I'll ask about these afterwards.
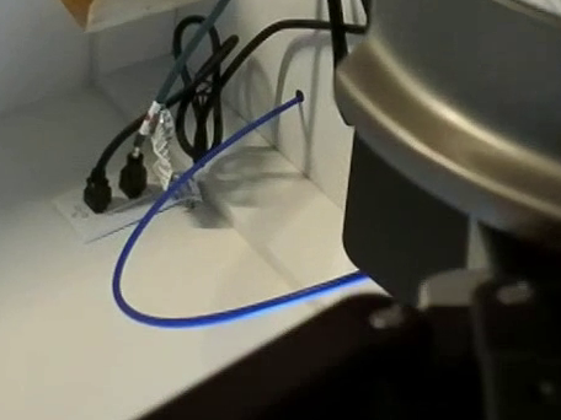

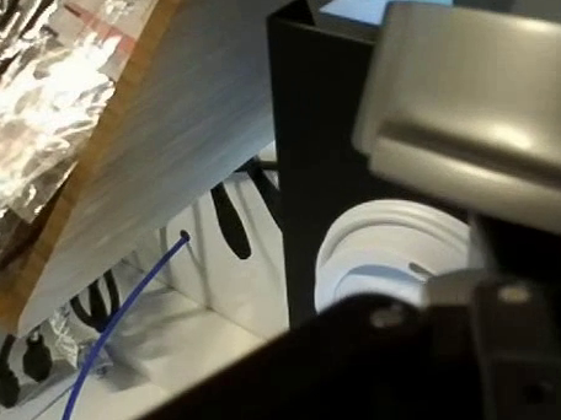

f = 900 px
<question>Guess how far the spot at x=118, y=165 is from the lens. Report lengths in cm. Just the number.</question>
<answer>35.4</answer>
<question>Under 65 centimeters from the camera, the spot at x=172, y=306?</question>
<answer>No.</answer>
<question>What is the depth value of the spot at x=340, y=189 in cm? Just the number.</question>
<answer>33.3</answer>
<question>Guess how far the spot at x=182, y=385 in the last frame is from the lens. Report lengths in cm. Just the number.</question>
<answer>95.2</answer>
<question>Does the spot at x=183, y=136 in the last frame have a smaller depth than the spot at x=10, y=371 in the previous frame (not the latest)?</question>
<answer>Yes.</answer>
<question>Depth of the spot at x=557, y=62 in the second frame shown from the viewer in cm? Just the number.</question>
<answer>13.0</answer>
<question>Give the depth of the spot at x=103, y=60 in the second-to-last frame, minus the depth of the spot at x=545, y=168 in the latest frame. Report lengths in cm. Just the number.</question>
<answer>94.0</answer>
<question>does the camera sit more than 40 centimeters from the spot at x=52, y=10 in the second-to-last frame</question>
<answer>Yes.</answer>
